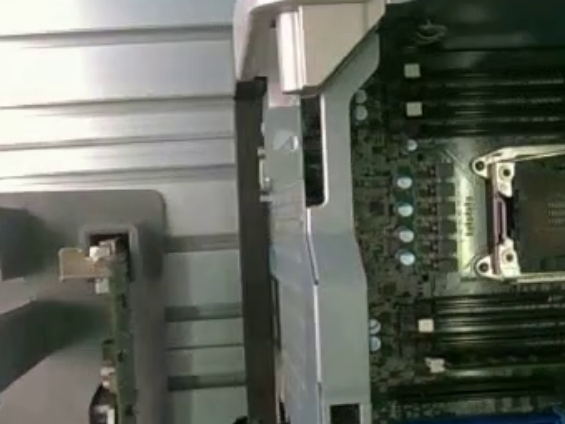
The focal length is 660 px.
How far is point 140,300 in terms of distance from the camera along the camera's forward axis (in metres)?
0.364

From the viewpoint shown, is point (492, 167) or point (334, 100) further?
point (492, 167)

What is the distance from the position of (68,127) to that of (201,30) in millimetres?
93

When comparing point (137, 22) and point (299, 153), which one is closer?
point (299, 153)

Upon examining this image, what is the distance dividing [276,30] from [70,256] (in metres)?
0.112

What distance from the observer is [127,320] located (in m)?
0.308

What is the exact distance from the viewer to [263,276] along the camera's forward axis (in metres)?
0.357

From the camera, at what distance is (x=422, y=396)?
0.362m

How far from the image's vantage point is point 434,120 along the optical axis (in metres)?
0.364

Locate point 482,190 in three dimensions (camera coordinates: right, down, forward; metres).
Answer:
(0.110, -0.011, 0.370)

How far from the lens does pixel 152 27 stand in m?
0.373

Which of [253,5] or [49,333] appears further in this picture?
[49,333]

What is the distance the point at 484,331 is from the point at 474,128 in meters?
0.111

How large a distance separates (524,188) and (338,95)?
18.6cm

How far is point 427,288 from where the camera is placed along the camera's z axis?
1.200ft

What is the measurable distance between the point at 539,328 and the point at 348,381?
0.202 meters

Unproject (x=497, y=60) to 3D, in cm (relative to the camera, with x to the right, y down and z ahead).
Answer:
(11.7, -8.2, 37.0)

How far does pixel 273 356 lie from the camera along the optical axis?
35.7 cm

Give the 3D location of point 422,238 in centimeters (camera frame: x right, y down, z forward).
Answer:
(7.6, 1.5, 36.5)

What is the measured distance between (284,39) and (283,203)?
0.085 m

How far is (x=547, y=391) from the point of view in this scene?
365 mm
